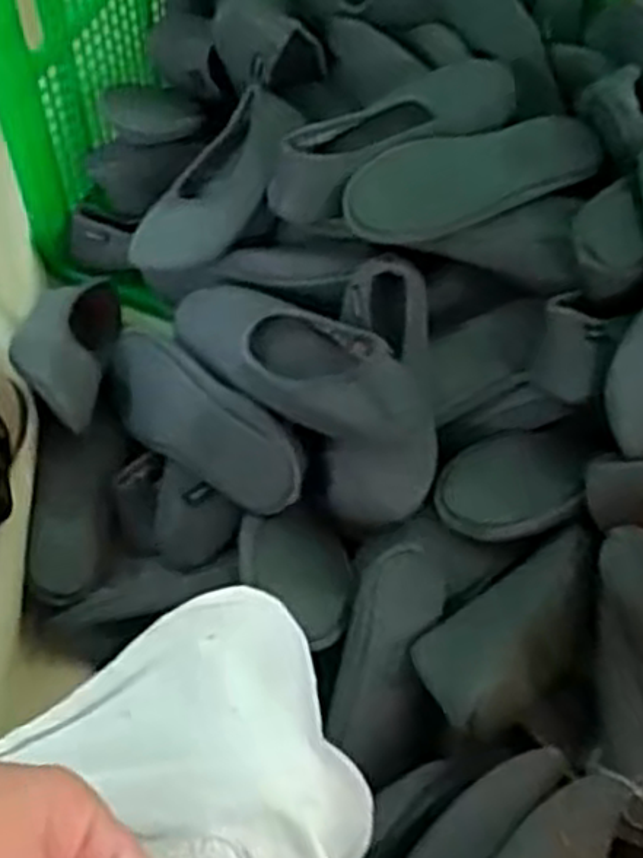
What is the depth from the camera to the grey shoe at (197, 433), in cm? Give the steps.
Edge pixels: (113, 355), (300, 497)
Real span parallel to the image plane ≈ 20.6 cm
Span in pixels = √((300 - 113)² + (497 - 355)²) = 235 px
Focal length ≈ 1000 px
Depth = focal length × real span / span in pixels = 1000 × 20.6 / 235 = 87.7 cm
